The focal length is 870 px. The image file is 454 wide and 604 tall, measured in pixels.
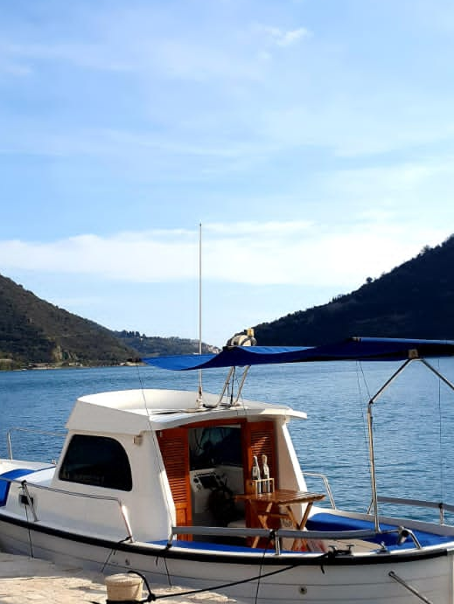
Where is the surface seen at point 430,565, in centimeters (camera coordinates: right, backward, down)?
(220, -910, 286)

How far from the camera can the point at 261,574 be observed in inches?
372

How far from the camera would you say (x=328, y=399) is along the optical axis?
65.7m

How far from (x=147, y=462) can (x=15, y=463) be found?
22.6 feet

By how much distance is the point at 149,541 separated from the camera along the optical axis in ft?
33.3

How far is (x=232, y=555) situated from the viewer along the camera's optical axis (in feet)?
31.1

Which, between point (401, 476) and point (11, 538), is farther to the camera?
point (401, 476)

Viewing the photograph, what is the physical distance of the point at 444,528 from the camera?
10.1 meters

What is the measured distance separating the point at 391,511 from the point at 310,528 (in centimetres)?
912

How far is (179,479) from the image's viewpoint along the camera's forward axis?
35.8 feet

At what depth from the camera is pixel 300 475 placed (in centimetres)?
1153

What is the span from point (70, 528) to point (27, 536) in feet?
3.17

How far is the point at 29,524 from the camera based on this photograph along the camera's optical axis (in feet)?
37.8

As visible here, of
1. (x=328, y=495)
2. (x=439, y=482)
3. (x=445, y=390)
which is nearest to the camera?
(x=328, y=495)

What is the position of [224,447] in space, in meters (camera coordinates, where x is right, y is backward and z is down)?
(-0.03, -11.48, 1.99)

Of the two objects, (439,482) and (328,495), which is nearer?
(328,495)

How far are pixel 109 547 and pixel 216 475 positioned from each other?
1822mm

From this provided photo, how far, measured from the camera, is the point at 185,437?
11.1m

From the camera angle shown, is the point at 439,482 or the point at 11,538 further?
the point at 439,482

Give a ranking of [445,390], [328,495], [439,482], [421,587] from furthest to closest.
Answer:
[445,390], [439,482], [328,495], [421,587]

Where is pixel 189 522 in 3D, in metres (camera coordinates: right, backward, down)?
(-0.48, -10.91, 2.85)

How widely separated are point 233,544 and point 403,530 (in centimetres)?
206

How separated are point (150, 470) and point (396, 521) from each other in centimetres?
307
